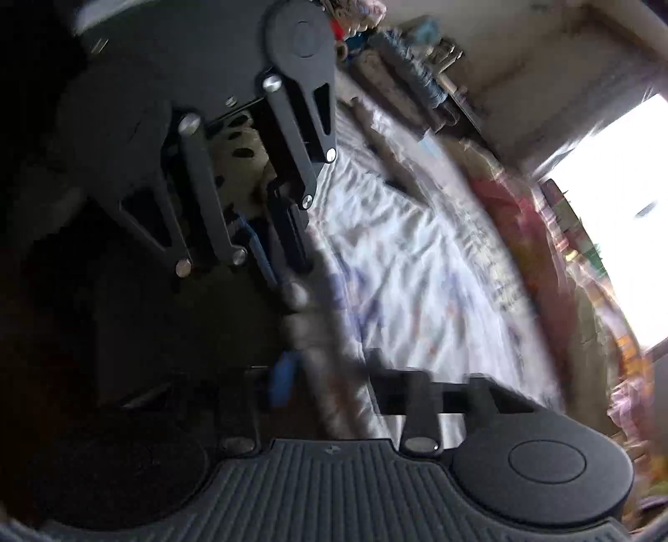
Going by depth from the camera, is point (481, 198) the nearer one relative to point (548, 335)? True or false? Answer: false
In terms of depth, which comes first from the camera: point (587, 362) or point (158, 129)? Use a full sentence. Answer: Out of point (587, 362) and point (158, 129), closest to the camera is point (158, 129).
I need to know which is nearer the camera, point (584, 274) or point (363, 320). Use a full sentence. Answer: Comparing how far point (584, 274) and point (363, 320) are from the camera, the nearer is point (363, 320).
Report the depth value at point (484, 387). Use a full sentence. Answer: Point (484, 387) is at a depth of 83 mm.
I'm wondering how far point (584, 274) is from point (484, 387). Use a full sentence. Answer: As the crow flies, point (484, 387) to point (584, 274) is 1187 mm.
